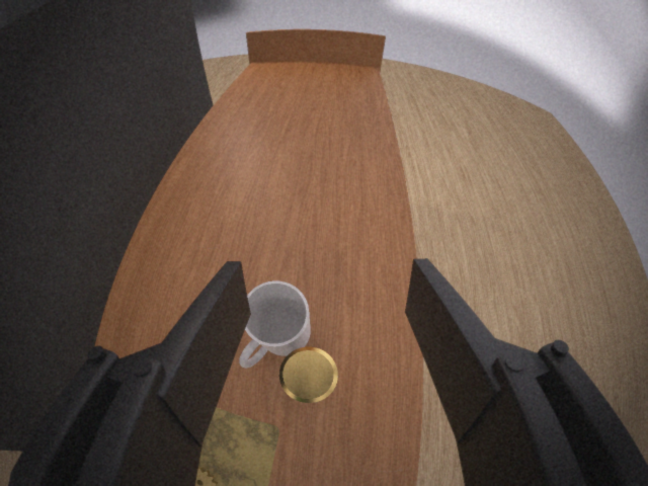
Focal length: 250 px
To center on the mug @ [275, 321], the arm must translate left.
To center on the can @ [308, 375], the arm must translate left.
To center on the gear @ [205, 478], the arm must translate left.
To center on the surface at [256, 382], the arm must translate left.
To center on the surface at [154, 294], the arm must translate left.
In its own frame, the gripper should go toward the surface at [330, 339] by 0.7 cm to the right and 20.8 cm down.
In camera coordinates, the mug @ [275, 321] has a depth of 35.5 cm.
